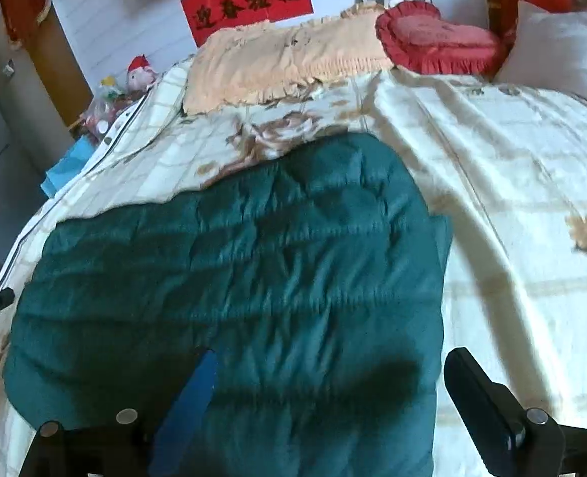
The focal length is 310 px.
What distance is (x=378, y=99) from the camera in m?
0.468

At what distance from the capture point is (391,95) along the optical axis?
0.484 m

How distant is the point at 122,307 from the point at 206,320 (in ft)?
0.233

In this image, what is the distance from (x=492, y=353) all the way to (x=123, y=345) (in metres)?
0.237

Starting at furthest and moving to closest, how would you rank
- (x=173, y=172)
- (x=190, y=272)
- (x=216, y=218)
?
1. (x=173, y=172)
2. (x=216, y=218)
3. (x=190, y=272)

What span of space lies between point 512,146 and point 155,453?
431 millimetres

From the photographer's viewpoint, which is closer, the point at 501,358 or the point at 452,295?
the point at 501,358

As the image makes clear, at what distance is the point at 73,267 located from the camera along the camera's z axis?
22.8cm

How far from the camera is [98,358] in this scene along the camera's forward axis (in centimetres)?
15.7

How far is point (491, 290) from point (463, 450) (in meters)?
0.119

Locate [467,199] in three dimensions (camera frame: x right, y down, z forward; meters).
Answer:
(0.162, -0.040, 0.258)

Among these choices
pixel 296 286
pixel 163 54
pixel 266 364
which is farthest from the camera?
pixel 163 54

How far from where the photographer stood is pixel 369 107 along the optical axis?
18.18 inches

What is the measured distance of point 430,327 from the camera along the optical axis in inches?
5.16

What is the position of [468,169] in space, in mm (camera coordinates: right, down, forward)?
(188, -79, 296)

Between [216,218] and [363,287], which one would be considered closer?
[363,287]

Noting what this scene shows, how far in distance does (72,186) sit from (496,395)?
956mm

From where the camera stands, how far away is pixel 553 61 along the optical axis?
1.389 ft

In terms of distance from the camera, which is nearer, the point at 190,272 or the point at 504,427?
the point at 504,427

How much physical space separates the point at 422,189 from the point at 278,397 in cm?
24.0

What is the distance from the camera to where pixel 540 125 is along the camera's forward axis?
1.090 feet

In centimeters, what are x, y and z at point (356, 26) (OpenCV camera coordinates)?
(17.1, -66.3, 78.9)

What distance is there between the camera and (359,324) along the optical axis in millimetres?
135
